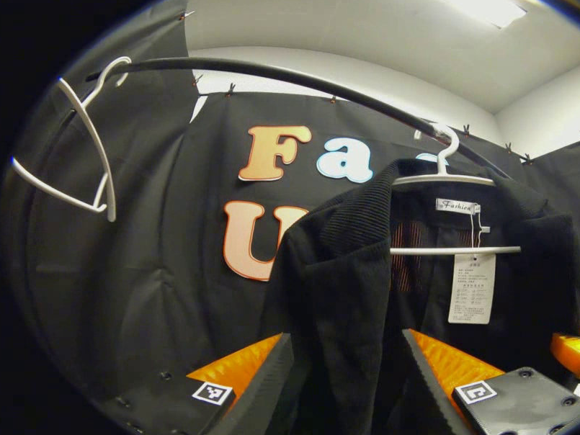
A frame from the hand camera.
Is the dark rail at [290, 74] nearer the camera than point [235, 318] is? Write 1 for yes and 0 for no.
1
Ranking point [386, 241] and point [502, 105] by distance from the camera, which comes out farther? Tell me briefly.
That's point [502, 105].
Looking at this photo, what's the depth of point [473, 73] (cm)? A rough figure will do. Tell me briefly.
Maybe 130 centimetres.
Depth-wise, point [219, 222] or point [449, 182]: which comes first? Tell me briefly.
Closer: point [449, 182]
